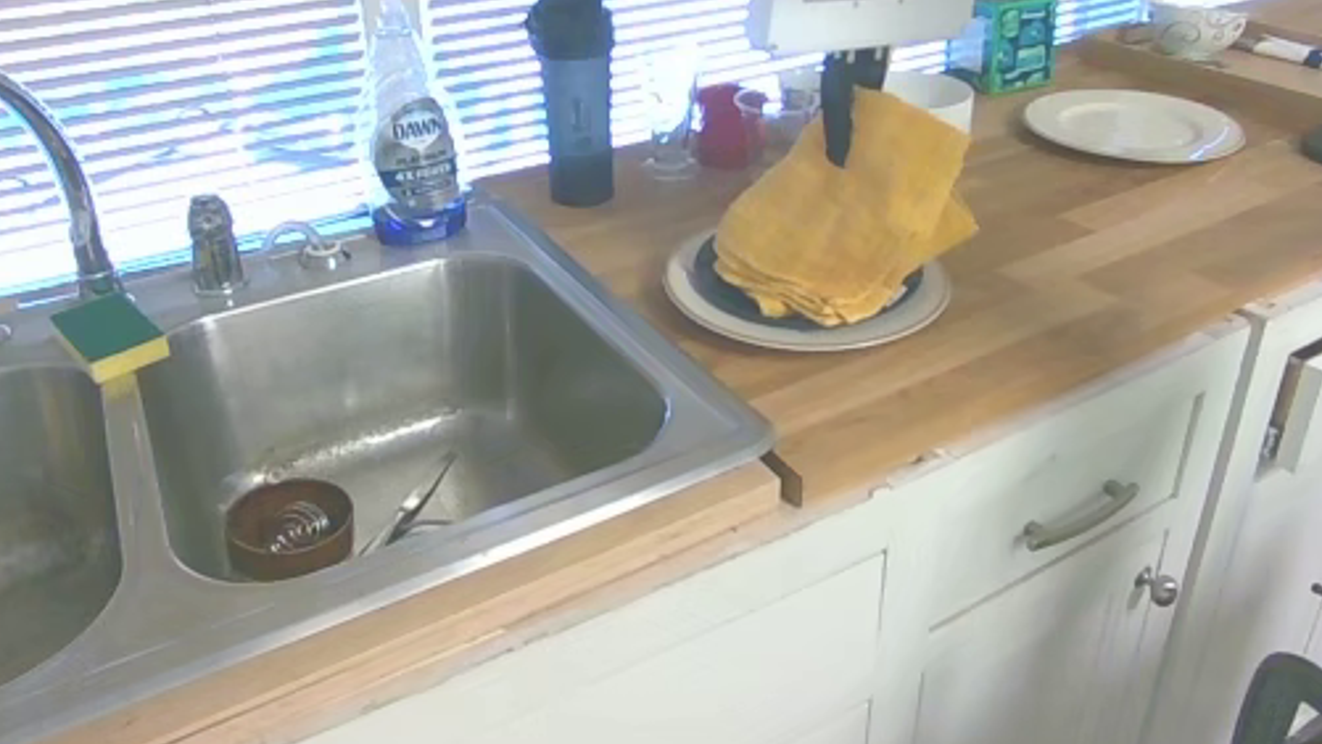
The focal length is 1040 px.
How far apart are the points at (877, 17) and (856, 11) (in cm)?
2.2
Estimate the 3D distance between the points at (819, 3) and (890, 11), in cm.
7.0
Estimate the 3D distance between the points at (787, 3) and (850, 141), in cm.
14.4
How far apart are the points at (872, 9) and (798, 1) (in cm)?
7.1
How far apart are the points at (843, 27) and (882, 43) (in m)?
0.051
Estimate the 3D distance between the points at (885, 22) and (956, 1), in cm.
7.2
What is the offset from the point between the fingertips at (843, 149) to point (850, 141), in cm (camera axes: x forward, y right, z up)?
-1.5, 0.3, 0.5
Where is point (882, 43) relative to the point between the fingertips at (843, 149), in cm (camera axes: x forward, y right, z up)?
-3.9, 2.3, 8.0
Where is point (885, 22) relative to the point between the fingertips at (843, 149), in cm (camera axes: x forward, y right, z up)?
-5.5, 2.1, 9.4
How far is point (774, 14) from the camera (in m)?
0.754
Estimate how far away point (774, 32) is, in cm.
76.0
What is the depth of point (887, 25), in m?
0.807
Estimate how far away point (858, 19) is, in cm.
79.2
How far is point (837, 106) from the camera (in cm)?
83.2
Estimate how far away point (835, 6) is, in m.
0.777
